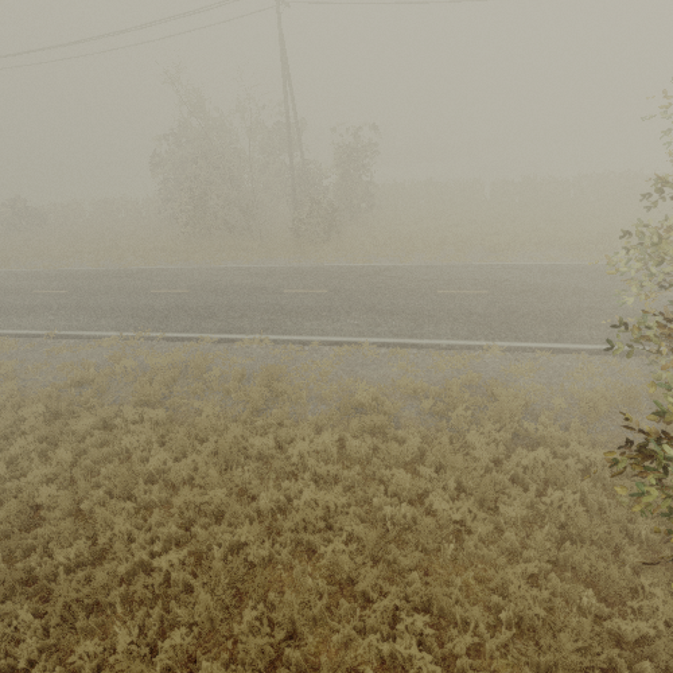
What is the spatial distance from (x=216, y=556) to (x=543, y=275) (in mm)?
15016

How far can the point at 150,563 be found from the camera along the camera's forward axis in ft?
23.3

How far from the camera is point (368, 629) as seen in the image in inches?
237

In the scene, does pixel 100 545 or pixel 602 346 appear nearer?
pixel 100 545

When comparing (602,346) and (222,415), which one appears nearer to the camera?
(222,415)

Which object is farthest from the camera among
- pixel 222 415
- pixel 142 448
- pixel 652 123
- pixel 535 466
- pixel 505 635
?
pixel 652 123

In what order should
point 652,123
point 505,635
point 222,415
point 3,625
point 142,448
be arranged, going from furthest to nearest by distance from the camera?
point 652,123, point 222,415, point 142,448, point 3,625, point 505,635

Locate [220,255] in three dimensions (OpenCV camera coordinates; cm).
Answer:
(-636, -444, 2337)

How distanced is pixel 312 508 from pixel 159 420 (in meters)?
4.86

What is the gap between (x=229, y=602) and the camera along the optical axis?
6.30m

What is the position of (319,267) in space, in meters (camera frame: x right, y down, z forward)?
(-0.77, -3.16, 19.64)

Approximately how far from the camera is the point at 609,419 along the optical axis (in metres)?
9.47

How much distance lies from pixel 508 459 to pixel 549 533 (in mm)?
1760

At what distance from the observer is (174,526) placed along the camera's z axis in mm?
7418

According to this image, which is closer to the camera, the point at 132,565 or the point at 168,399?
the point at 132,565

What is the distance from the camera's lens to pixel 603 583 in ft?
20.9

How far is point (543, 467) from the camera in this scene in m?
7.97

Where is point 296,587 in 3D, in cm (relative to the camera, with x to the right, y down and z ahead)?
(-56, 354, 608)

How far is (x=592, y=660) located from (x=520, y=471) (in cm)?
326
